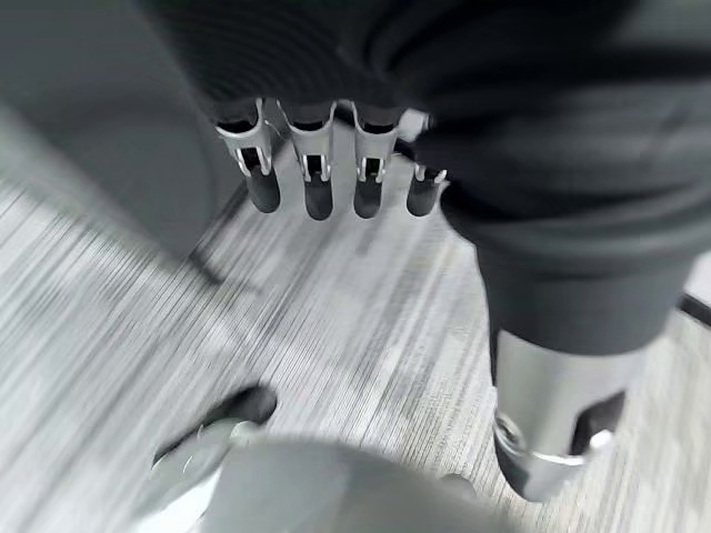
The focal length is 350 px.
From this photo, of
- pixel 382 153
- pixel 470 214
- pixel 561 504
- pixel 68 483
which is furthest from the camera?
pixel 561 504

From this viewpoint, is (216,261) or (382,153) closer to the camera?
(382,153)

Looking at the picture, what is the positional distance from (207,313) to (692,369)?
1.014 meters

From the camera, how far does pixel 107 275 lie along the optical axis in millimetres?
602

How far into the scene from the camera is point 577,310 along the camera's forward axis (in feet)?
0.228

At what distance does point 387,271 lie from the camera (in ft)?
2.261

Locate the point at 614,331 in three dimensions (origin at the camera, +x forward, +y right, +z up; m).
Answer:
(0.069, 0.050, -0.009)

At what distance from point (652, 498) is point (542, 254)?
2.962 ft

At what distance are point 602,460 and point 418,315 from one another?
44.8cm

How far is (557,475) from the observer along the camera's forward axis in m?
0.102

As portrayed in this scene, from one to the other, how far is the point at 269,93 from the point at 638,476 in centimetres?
91.2

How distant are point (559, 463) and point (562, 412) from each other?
0.74 inches

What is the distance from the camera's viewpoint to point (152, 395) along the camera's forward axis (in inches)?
22.33

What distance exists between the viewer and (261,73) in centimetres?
7.2

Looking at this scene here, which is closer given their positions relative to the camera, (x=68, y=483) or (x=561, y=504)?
(x=68, y=483)

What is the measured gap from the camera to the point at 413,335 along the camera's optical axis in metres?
0.663

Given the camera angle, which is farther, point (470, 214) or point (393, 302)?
point (393, 302)

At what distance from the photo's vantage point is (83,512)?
1.692ft

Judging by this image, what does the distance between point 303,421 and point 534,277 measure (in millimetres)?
587

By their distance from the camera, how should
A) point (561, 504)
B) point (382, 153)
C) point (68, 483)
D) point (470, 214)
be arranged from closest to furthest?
point (470, 214) → point (382, 153) → point (68, 483) → point (561, 504)

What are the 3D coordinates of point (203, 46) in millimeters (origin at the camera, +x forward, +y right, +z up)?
(67, -31, 46)

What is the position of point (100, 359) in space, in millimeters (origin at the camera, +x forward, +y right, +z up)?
(569, -427, -120)

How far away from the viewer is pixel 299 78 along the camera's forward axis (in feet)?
0.232
